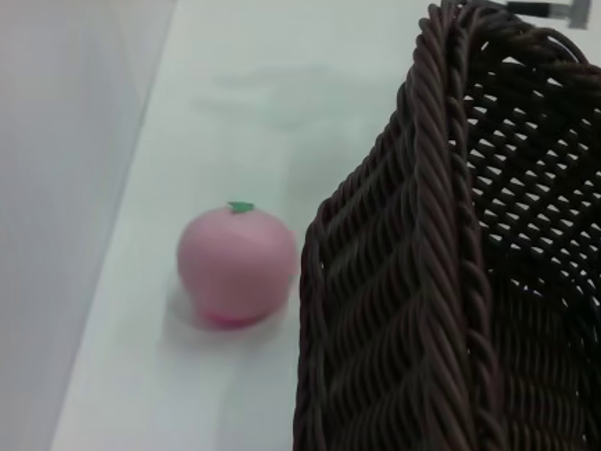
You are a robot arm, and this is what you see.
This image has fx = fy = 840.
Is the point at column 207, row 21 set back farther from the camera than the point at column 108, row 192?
Yep.
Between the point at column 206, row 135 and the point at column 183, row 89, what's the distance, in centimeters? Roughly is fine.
6
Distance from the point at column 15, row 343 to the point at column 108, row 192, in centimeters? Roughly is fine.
17
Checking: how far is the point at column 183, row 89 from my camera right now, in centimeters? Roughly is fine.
63
